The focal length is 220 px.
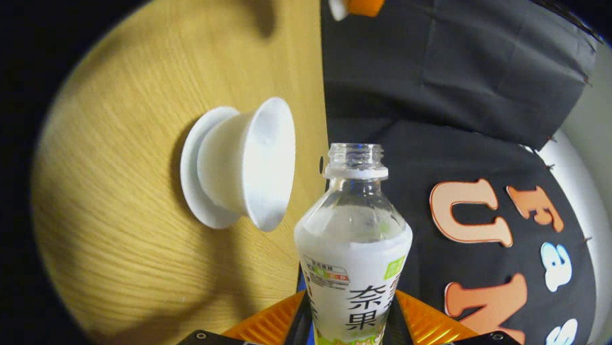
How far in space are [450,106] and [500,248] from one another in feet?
2.135

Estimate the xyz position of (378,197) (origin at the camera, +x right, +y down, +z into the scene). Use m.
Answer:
(0.031, 0.012, 0.088)

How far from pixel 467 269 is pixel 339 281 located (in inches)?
21.02

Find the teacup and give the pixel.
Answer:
(246, 164)

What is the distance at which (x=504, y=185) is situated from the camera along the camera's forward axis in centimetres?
54.6

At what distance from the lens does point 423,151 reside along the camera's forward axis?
27.80 inches

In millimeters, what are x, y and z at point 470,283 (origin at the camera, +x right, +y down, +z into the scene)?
(391, 300, 343)

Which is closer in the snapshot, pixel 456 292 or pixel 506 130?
pixel 456 292

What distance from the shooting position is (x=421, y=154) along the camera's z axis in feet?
2.277

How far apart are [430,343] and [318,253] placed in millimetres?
66

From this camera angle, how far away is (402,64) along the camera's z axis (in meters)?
0.687

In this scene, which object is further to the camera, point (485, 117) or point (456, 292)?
point (485, 117)

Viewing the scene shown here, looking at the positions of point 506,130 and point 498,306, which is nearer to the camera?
point 498,306

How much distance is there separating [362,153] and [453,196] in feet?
2.082

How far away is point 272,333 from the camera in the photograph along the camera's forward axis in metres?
0.072

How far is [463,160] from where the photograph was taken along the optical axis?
0.657 m

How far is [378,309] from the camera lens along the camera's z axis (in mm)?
78

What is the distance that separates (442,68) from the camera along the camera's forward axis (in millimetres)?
652
